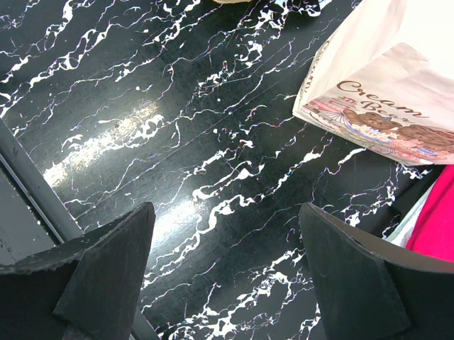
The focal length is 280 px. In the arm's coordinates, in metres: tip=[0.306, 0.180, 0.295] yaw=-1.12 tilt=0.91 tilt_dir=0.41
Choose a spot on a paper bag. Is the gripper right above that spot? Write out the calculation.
Paper bag: at (377, 88)
Spot straight below the gripper: (218, 193)
Error right in the picture ≈ 0.137 m
Error up in the picture ≈ 0.097 m
Picture right, in the arm's axes = (cos(yaw), sin(yaw)) = (cos(-1.12), sin(-1.12)) = (0.436, -0.900)
Picture up, in the arm's axes = (-sin(yaw), cos(yaw)) = (0.900, 0.436)
Move = error right × picture right + error up × picture up = 0.137 × (0.436, -0.900) + 0.097 × (0.900, 0.436) = (0.147, -0.081) m
New position = tip + move = (0.306, 0.180) + (0.147, -0.081) = (0.453, 0.099) m
Length of the move = √(0.147² + (-0.081)²) = 0.168 m
Lined up (within 0.02 m)? 0.168 ≥ 0.02, so no
